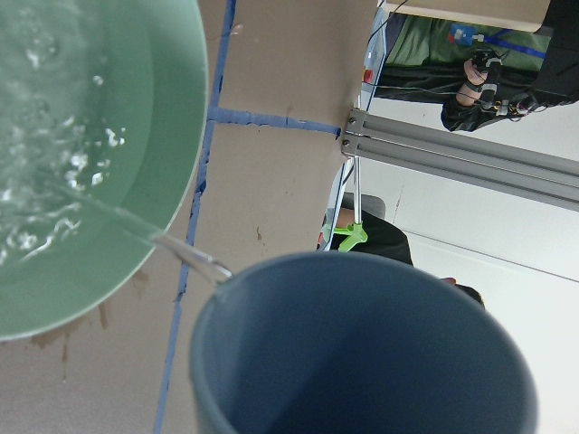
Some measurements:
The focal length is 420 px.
(1) How far from the camera would you say point (198, 65) is?
Solution: 6.1 inches
(2) Give the 3D distance separating point (398, 319) and point (11, 269).
Solution: 4.9 inches
(3) What is the depth separation between point (11, 269) and point (213, 120), the farther of the two?
Solution: 5.1 inches
(4) distance camera point (398, 319)
Solution: 5.4 inches
